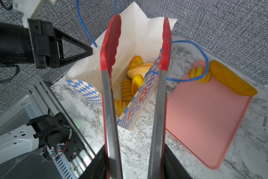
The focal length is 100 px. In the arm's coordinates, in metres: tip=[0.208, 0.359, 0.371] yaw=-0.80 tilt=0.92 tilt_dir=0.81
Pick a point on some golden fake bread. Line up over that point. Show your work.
Golden fake bread: at (139, 71)
Spot straight below the gripper: (139, 145)
Error right in the image ≈ 0.007 m
Error up in the image ≈ 0.254 m
Image right, in the arm's axes = (cos(yaw), sin(yaw)) = (cos(-0.80), sin(-0.80)) = (0.697, -0.717)
Image up, in the arm's axes = (-sin(yaw), cos(yaw)) = (0.717, 0.697)
Move = error right * image right + error up * image up = 0.007 * (0.697, -0.717) + 0.254 * (0.717, 0.697) = (0.187, 0.172) m
Goal = tip + move = (0.208, 0.359) + (0.187, 0.172) = (0.395, 0.531) m
Length of the move = sqrt(0.187^2 + 0.172^2) = 0.254 m
Lined up already (within 0.02 m)? 0.254 >= 0.02, so no
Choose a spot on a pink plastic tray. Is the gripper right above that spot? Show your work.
Pink plastic tray: at (205, 121)
Spot straight below the gripper: (139, 145)
Error right in the image ≈ 0.272 m
Error up in the image ≈ 0.082 m
Image right, in the arm's axes = (cos(yaw), sin(yaw)) = (cos(-0.80), sin(-0.80)) = (0.697, -0.717)
Image up, in the arm's axes = (-sin(yaw), cos(yaw)) = (0.717, 0.697)
Move = error right * image right + error up * image up = 0.272 * (0.697, -0.717) + 0.082 * (0.717, 0.697) = (0.248, -0.138) m
Goal = tip + move = (0.208, 0.359) + (0.248, -0.138) = (0.456, 0.221) m
Length of the move = sqrt(0.248^2 + (-0.138)^2) = 0.284 m
Lined up (within 0.02 m)? 0.284 >= 0.02, so no
